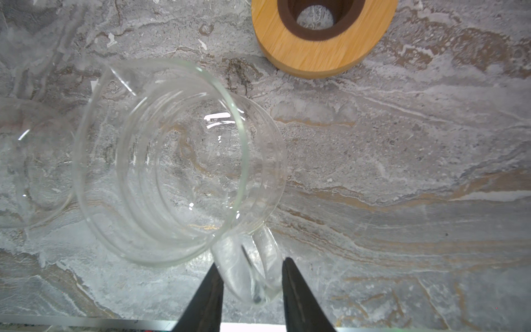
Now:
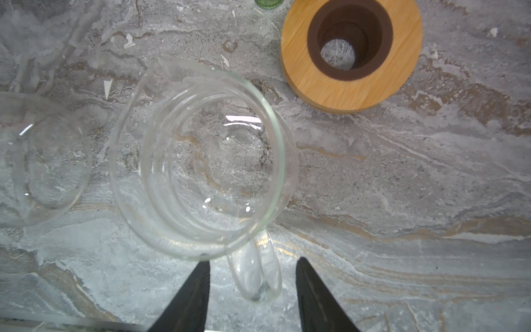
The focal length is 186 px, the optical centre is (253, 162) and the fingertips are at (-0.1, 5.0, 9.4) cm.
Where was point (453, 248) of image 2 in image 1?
[463, 210]
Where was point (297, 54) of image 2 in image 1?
[268, 22]
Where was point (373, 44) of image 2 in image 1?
[348, 1]
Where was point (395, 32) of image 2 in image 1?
out of view
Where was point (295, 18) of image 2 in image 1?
out of view
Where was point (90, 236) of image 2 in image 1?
[86, 234]
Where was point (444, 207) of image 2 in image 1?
[448, 167]
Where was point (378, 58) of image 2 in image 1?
[353, 11]
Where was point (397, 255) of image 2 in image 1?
[399, 224]
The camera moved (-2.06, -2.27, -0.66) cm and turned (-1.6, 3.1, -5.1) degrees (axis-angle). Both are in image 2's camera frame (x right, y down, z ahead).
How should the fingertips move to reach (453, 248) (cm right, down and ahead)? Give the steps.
Match in image 1: (463, 210)
Lens distortion: small, but non-square pixels can throw off triangulation
Depth by eye: about 15.0 cm
Right of the camera: about 16.3 cm
Down from the camera: about 6.5 cm
Offset = (right, down, depth) - fingertips = (16.3, 6.5, 15.0) - (-0.1, 5.0, 9.4) = (16.4, 1.5, 5.6) cm
Between the fingers? no
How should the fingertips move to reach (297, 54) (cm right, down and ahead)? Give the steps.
Match in image 1: (268, 22)
Lens distortion: small
With the camera's turn undone = (268, 22) rotated by (1.6, -3.1, 5.1) degrees = (271, 16)
Disparity in y = 16 - 54 = -38 px
Pixels from centre = 16 - 162 = -146 px
Depth = (focal length * move down - pixels from centre * move ahead) / disparity = (186 * (-2.27) - (-146) * (-0.66)) / (-38) = (-422.22 - 96.36) / (-38) = -518.58 / (-38) = 13.6 cm
Right of the camera: about 3.3 cm
Down from the camera: about -7.4 cm
Offset = (right, down, depth) - fingertips = (3.3, -7.4, 13.6) - (-0.1, 5.0, 9.4) = (3.4, -12.4, 4.2) cm
Between the fingers? no
